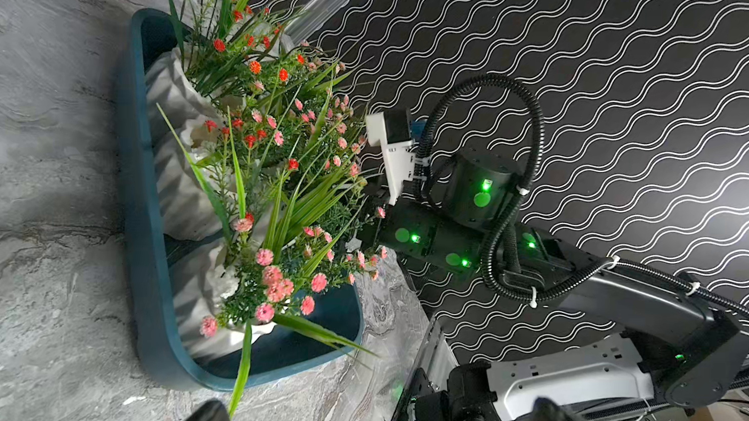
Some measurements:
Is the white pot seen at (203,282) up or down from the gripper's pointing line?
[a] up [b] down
[b] down
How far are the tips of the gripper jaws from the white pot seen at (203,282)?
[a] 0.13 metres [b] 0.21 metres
[b] 0.21 metres
